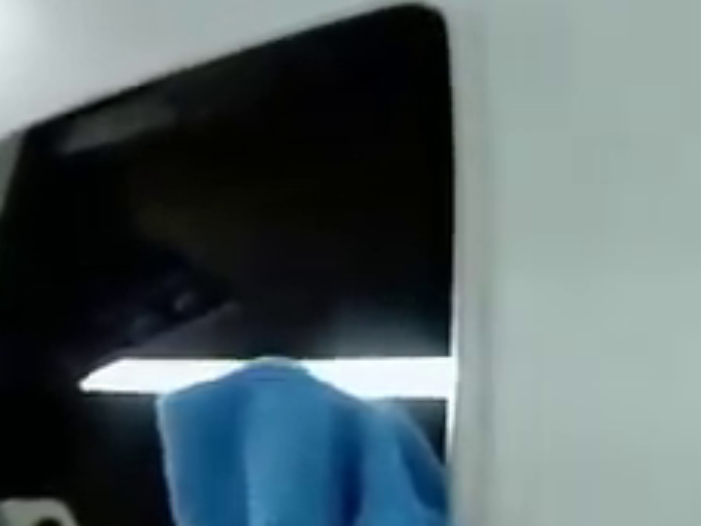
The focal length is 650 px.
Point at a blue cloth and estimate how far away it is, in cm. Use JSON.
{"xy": [308, 490], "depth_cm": 10.7}
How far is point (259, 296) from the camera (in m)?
0.163
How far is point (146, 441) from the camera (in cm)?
16.8
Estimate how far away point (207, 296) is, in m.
0.172
